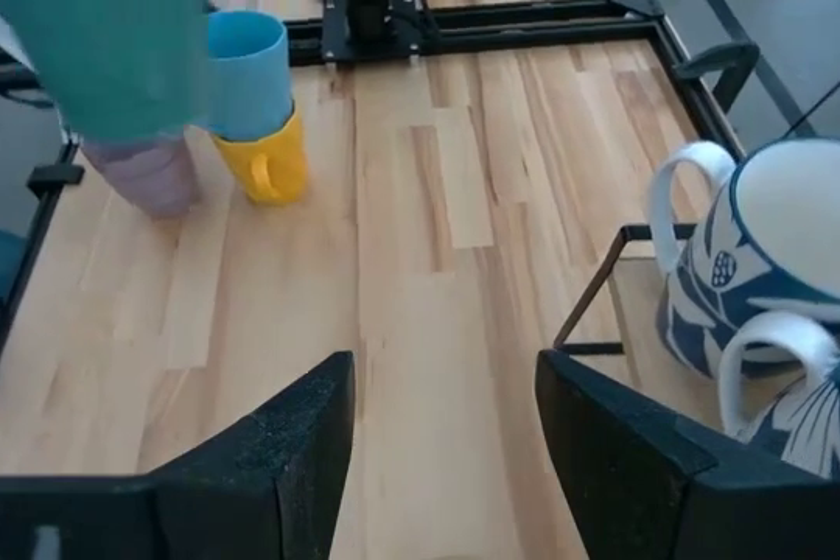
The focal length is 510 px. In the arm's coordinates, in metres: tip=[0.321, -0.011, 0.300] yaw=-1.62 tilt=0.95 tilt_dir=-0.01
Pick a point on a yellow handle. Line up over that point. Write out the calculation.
Yellow handle: at (268, 193)
Where the gripper would land: (435, 542)
Error right in the picture ≈ -0.157 m
Error up in the picture ≈ 0.307 m
Picture right, in the arm's axes = (cos(yaw), sin(yaw)) = (cos(-1.62), sin(-1.62)) = (-0.049, -0.999)
Picture up, in the arm's axes = (-sin(yaw), cos(yaw)) = (0.999, -0.049)
Move = error right · picture right + error up · picture up = -0.157 · (-0.049, -0.999) + 0.307 · (0.999, -0.049) = (0.314, 0.142) m
New position = tip + move = (0.321, -0.011) + (0.314, 0.142) = (0.635, 0.131) m
Distance to move = √(0.314² + 0.142²) = 0.345 m
Already lined up (within 0.02 m)? 0.345 ≥ 0.02, so no
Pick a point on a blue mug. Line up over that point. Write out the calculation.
Blue mug: at (249, 106)
Where the gripper would land: (435, 542)
Error right in the picture ≈ -0.151 m
Error up in the picture ≈ 0.319 m
Picture right, in the arm's axes = (cos(yaw), sin(yaw)) = (cos(-1.62), sin(-1.62)) = (-0.049, -0.999)
Picture up, in the arm's axes = (-sin(yaw), cos(yaw)) = (0.999, -0.049)
Move = error right · picture right + error up · picture up = -0.151 · (-0.049, -0.999) + 0.319 · (0.999, -0.049) = (0.326, 0.135) m
New position = tip + move = (0.321, -0.011) + (0.326, 0.135) = (0.647, 0.124) m
Distance to move = √(0.326² + 0.135²) = 0.353 m
Already lined up (within 0.02 m)? 0.353 ≥ 0.02, so no
